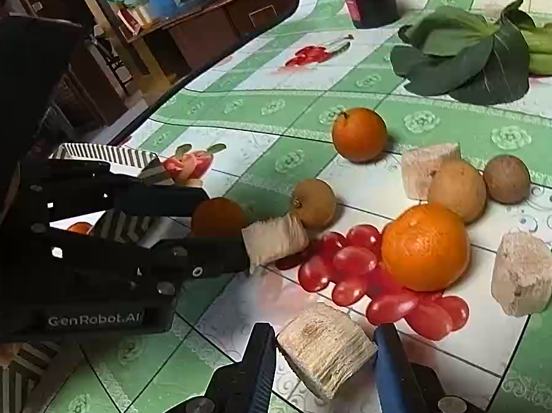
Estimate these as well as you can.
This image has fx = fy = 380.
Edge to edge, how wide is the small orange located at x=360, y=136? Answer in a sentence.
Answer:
Measured across, the small orange located at x=360, y=136 comes to 3.1 centimetres.
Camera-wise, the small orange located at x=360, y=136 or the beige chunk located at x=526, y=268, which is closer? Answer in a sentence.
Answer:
Of the small orange located at x=360, y=136 and the beige chunk located at x=526, y=268, the lower depth value goes to the beige chunk.
